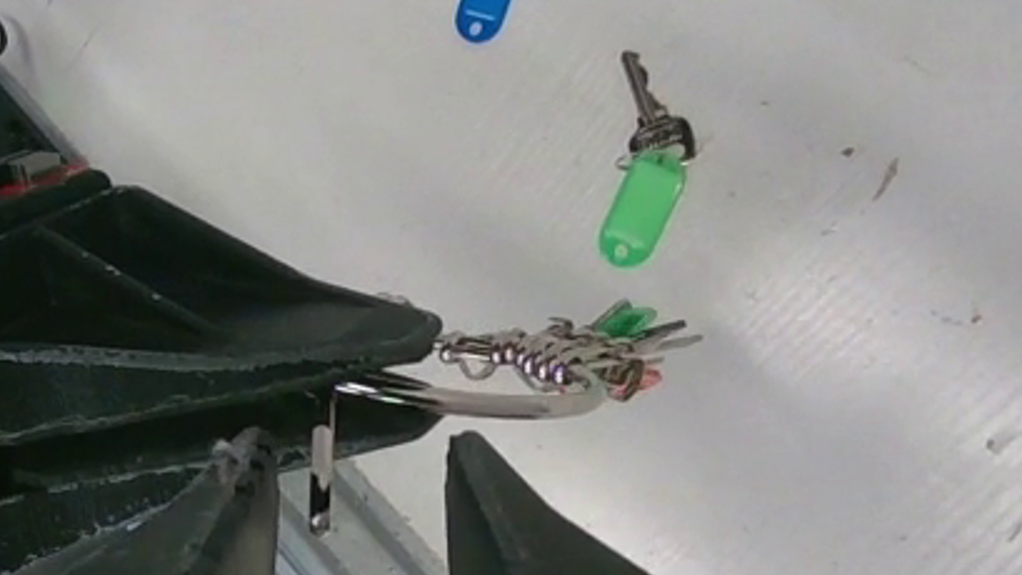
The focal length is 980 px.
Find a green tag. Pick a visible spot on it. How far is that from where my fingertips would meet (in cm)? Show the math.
Where the fingertips would meet: at (361, 447), depth ≈ 14.9 cm
Green tag: at (653, 186), depth ≈ 38.1 cm
Forward = object depth − fingertip depth = 38.1 − 14.9 = 23.2 cm
Right of the fingertips ≈ 11.2 cm
Down from the fingertips ≈ -7.5 cm
Distance = √(forward² + right² + down²) = √(23.2² + 11.2² + (-7.5)²) = 26.8 cm
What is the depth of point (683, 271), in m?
0.380
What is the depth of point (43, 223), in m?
0.186
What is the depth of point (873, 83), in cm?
34.8
